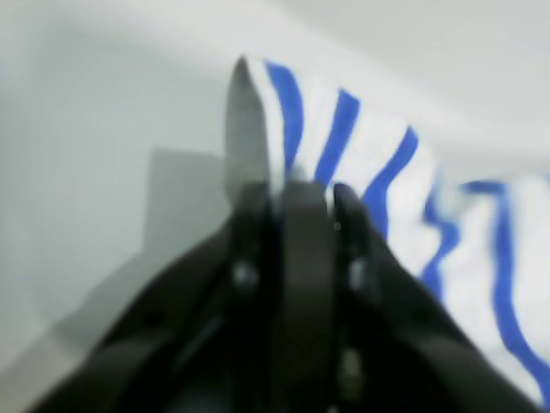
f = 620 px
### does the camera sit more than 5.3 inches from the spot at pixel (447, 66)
Yes.

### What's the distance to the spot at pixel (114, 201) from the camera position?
I'd say 6.5 inches.

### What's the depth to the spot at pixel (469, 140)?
6.8 inches from the camera.

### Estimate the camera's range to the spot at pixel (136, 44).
I'd estimate 6.8 inches.

